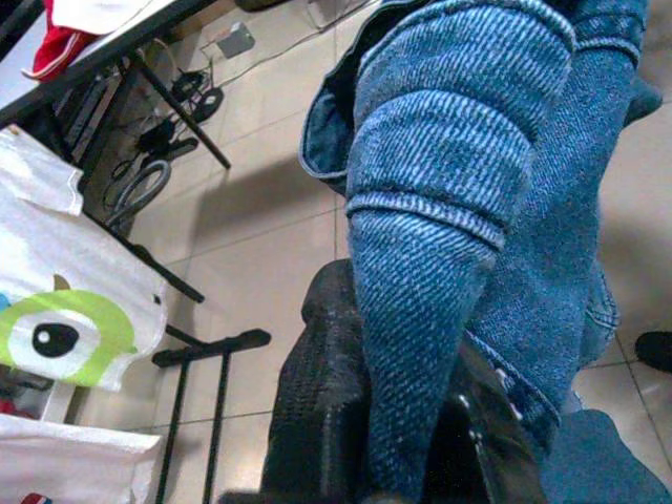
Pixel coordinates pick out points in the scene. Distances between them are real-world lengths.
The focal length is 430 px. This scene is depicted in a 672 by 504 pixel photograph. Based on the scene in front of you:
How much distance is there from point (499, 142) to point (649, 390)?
0.841 meters

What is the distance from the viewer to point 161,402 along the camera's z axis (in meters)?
1.075

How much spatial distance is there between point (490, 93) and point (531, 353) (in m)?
0.057

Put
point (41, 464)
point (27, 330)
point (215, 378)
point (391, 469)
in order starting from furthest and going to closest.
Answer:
point (215, 378)
point (27, 330)
point (41, 464)
point (391, 469)

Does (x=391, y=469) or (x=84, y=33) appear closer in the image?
(x=391, y=469)

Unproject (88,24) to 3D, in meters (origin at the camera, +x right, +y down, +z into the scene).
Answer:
(-0.370, -0.344, 0.630)

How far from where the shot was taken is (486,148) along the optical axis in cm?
6.4

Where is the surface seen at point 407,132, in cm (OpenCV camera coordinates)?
(1.1, -1.9, 6.6)

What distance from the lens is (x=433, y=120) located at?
66 mm

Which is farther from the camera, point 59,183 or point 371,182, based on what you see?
point 59,183

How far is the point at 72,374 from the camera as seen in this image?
857 mm

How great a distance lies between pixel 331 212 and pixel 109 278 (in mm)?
559

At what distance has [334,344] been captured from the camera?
0.203 feet

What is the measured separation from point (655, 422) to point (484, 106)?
32.68 inches

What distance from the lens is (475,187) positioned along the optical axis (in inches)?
2.44

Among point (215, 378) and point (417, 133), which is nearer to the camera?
point (417, 133)

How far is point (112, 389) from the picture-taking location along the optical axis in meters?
0.915

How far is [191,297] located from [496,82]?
1.202 m

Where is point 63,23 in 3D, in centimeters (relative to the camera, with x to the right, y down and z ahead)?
(-40.3, -34.1, 62.4)

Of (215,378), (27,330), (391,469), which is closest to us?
(391,469)

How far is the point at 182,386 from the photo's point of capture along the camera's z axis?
107.0 cm

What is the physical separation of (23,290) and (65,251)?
94 mm

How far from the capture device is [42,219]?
76.3 centimetres
